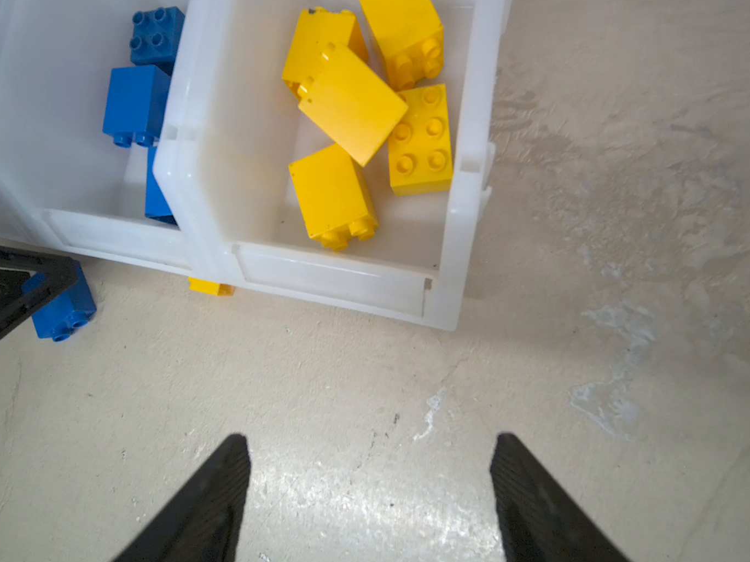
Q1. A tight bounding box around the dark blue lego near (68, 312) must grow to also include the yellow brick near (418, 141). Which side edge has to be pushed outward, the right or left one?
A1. right

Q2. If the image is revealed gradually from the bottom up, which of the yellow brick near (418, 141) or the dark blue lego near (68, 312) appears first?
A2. the dark blue lego

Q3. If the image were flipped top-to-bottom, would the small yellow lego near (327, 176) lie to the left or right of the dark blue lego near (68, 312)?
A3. right

